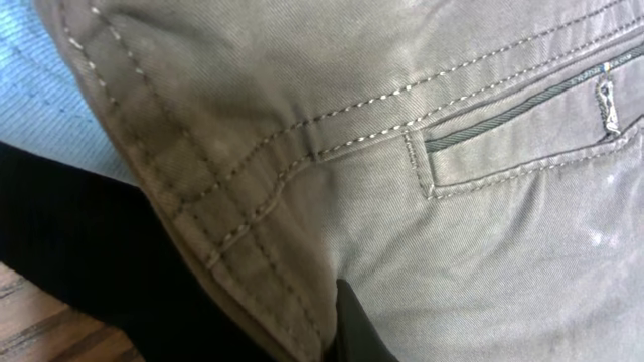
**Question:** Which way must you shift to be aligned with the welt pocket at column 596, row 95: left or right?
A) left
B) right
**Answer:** B)

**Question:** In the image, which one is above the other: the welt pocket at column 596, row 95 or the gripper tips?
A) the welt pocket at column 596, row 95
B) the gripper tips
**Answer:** A)

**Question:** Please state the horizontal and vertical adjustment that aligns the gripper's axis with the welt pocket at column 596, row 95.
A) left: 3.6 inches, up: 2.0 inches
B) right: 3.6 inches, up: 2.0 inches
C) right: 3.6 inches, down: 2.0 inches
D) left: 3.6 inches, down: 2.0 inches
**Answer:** B)

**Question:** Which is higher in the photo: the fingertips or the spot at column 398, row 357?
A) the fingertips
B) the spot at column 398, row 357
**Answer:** A)

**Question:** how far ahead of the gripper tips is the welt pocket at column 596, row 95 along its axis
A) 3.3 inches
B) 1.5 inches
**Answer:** B)

